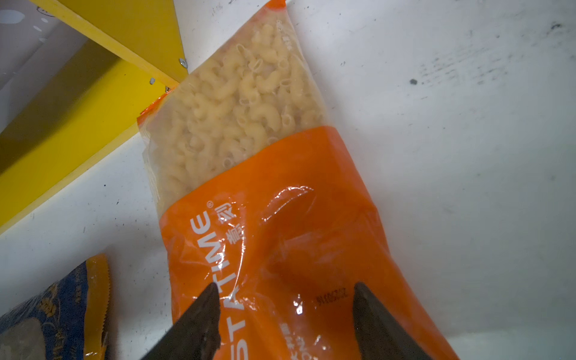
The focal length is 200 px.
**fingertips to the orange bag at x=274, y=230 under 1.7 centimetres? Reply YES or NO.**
NO

